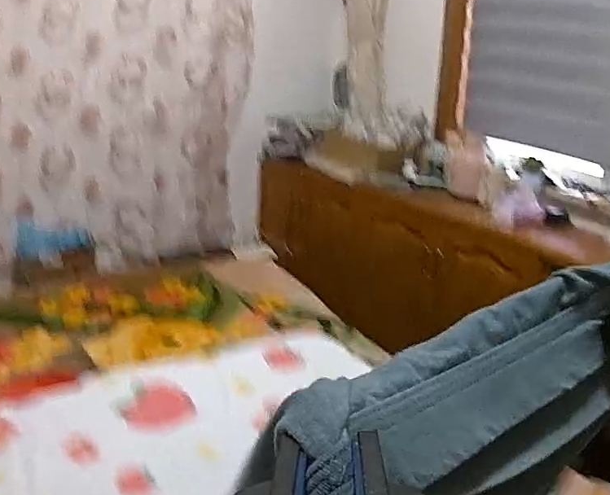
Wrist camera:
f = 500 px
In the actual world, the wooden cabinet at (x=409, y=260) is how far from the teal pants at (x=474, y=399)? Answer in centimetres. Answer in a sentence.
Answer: The vector from the wooden cabinet at (x=409, y=260) to the teal pants at (x=474, y=399) has a length of 162.6 cm.
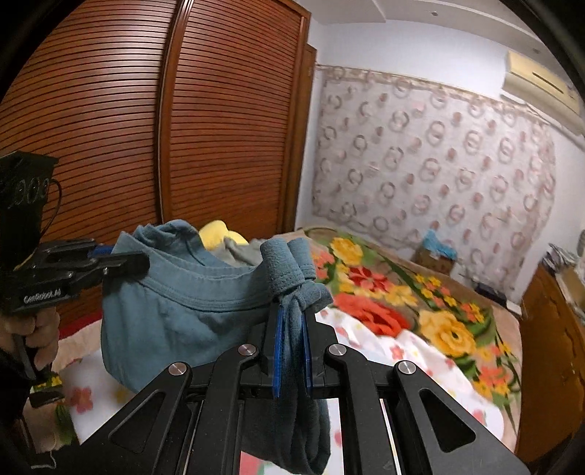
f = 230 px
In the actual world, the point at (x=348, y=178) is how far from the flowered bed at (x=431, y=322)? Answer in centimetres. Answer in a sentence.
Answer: The vector from the point at (x=348, y=178) to the flowered bed at (x=431, y=322) has a length of 150.7 cm.
